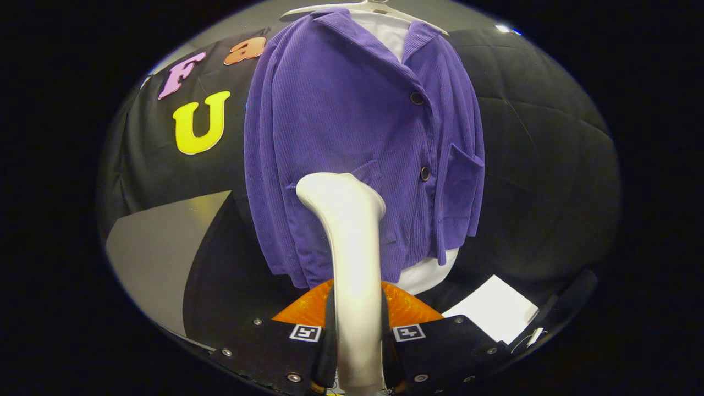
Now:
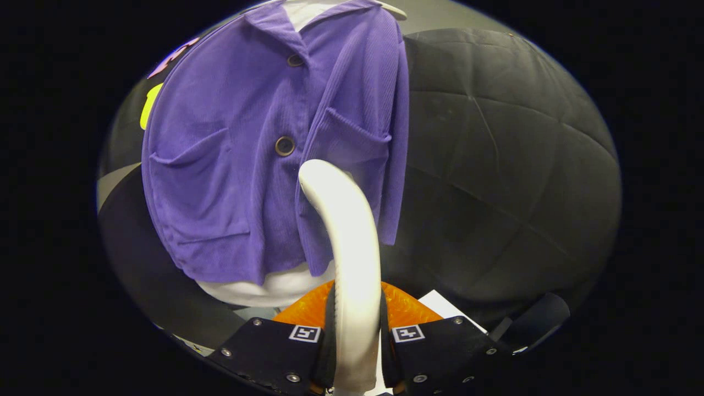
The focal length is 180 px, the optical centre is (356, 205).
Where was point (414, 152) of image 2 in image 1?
hidden
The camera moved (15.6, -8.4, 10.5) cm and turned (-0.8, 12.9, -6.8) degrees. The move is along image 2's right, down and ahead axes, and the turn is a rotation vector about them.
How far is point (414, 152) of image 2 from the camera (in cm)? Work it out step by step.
Same point in image 1: hidden, so can't triangulate
Estimated depth ≈ 59.5 cm
